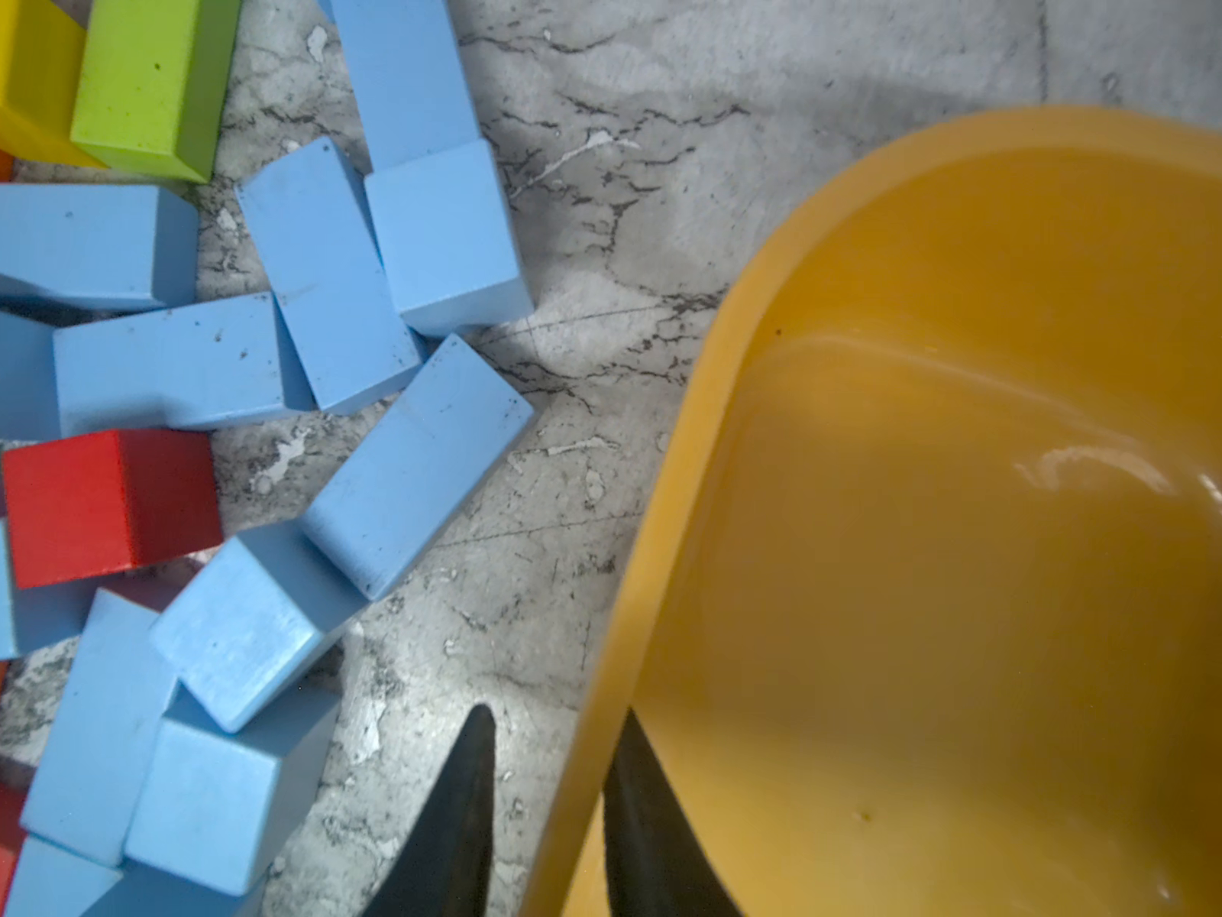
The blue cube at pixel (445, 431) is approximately 2.8 cm in width.
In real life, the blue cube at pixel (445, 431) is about 6.0 cm long.
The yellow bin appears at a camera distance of 12.8 cm.
